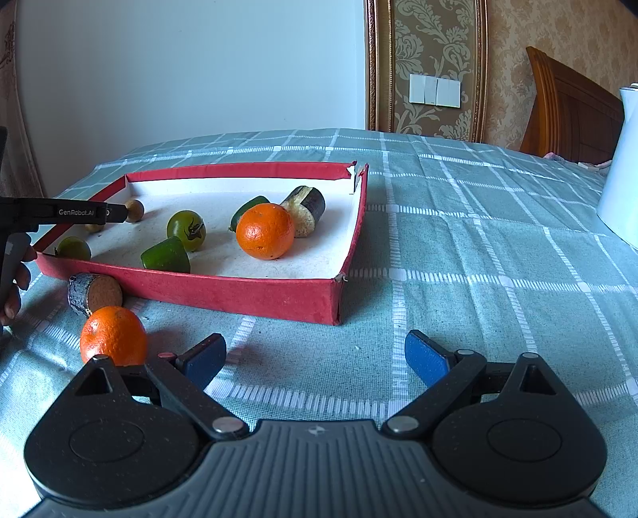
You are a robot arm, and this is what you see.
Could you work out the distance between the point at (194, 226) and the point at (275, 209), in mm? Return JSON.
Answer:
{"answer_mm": 68}
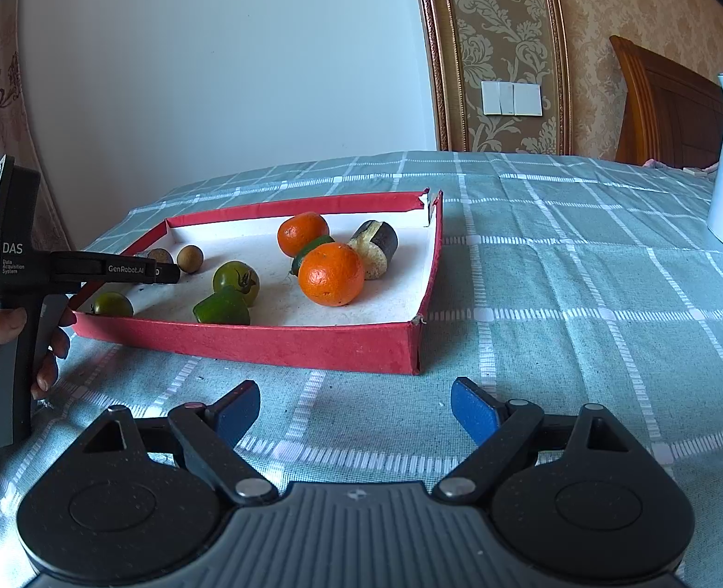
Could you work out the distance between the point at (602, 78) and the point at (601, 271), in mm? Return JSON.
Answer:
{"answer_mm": 974}
